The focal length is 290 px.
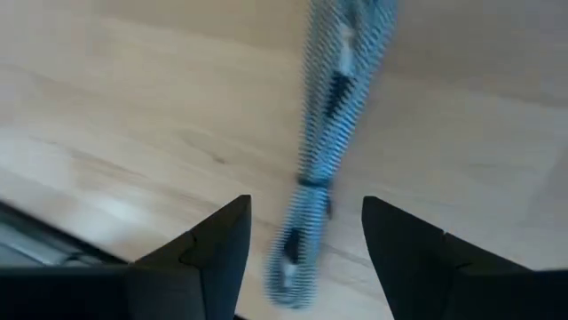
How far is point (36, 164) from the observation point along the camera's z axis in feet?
0.830

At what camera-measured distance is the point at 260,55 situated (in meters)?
0.138

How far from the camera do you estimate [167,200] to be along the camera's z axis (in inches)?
7.99

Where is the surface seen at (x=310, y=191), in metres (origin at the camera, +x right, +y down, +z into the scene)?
(0.014, 0.016, 0.142)

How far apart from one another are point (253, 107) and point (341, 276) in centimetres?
10.9

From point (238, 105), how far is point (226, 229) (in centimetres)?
9.1

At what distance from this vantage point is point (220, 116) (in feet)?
0.523

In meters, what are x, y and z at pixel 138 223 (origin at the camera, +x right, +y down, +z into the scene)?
(-0.113, 0.051, 0.226)

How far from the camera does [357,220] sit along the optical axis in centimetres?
15.1

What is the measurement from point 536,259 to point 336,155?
98 mm

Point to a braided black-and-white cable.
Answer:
(323, 150)

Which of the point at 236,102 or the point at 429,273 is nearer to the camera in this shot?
the point at 429,273

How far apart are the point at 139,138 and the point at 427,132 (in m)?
0.171

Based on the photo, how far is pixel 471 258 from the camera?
2.45 inches

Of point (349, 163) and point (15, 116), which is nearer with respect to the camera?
point (349, 163)

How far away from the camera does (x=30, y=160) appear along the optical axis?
0.255 m

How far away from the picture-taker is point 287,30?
129 mm

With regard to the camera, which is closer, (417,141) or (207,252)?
(207,252)
